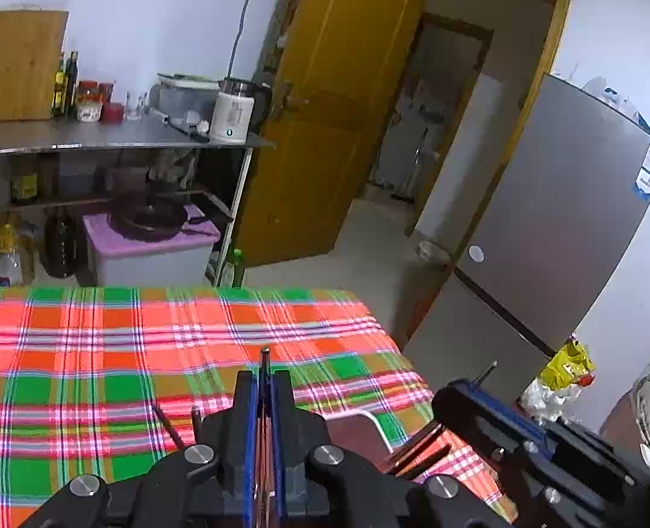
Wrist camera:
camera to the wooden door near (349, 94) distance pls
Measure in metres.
1.727 metres

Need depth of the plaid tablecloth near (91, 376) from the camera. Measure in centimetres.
34.6 centimetres

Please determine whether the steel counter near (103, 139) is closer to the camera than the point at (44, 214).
yes

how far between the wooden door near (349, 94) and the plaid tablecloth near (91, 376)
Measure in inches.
68.6 inches

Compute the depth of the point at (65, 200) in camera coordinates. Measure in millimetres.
1187 millimetres

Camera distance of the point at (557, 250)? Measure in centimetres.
101.0 centimetres

